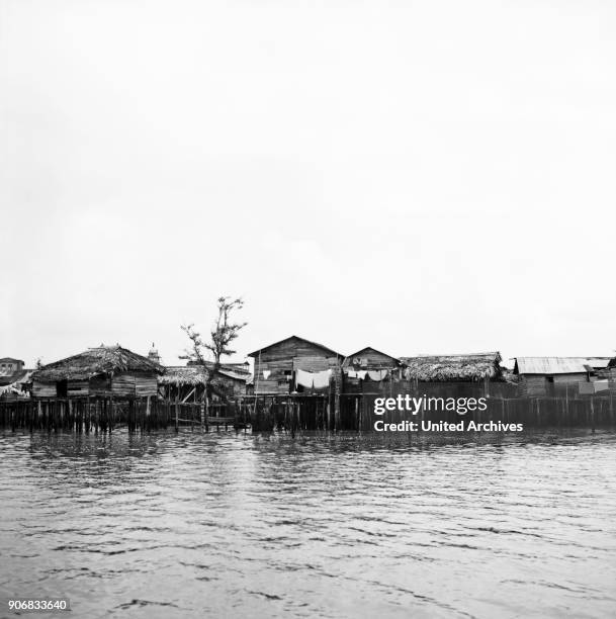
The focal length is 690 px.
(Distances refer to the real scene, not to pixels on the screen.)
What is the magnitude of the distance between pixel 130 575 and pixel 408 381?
110 ft

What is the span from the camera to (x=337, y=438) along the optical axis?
31984mm

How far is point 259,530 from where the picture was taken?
10797mm

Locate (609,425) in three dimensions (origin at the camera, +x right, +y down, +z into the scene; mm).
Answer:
(15707, 6035, 36094)

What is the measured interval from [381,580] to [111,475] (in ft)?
37.5

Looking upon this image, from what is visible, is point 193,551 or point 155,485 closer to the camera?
point 193,551

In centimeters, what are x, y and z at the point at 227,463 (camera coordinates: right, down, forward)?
(-248, 473, 2123)

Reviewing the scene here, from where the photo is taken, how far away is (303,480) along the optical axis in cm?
1678

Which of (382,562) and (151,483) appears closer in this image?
(382,562)

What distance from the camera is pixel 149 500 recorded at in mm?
13672

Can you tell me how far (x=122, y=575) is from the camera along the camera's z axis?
8.24m

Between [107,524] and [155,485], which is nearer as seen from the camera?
[107,524]

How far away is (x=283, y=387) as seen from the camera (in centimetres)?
4994

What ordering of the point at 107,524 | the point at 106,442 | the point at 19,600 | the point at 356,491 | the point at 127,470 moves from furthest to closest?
the point at 106,442 → the point at 127,470 → the point at 356,491 → the point at 107,524 → the point at 19,600

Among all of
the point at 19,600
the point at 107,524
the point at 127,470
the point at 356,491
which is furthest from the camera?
the point at 127,470

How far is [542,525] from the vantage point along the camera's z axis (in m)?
11.2

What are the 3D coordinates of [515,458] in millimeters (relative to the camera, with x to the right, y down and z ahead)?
(6792, 4887, 22688)

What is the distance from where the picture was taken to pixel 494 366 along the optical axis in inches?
1746

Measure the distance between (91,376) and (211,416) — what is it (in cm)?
953

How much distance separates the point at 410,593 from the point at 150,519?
5.52 m

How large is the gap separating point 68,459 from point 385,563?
16239mm

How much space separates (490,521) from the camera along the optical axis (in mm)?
11570

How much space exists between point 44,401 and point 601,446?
1174 inches
